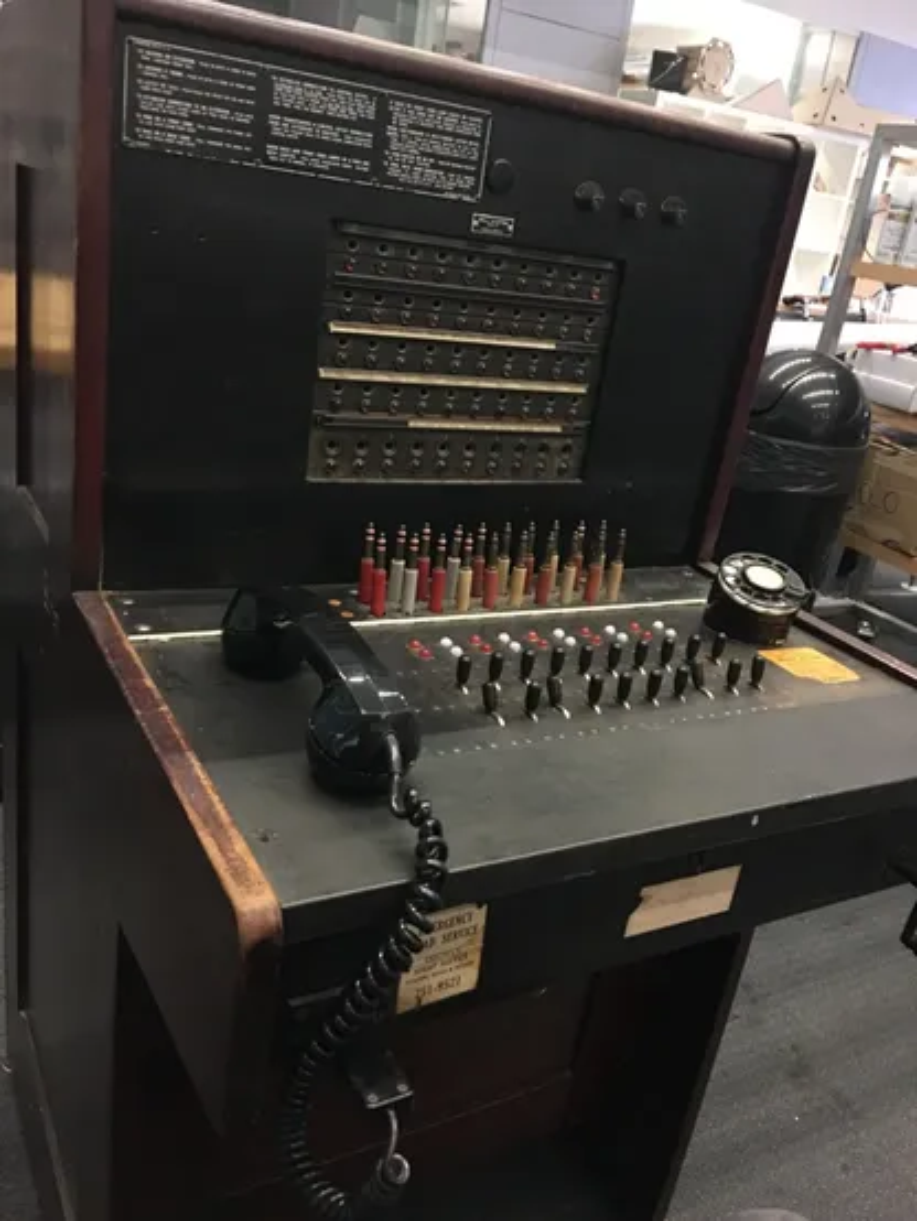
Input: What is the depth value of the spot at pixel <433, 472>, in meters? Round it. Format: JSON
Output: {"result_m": 1.54}
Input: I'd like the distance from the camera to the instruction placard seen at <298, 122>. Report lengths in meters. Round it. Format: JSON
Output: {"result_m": 1.34}
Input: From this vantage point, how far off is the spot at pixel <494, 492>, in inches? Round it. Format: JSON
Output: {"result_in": 62}
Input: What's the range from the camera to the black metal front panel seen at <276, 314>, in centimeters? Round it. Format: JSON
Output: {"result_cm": 140}
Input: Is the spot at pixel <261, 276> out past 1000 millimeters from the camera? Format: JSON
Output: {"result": true}
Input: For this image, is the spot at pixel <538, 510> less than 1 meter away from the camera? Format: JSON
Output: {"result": false}
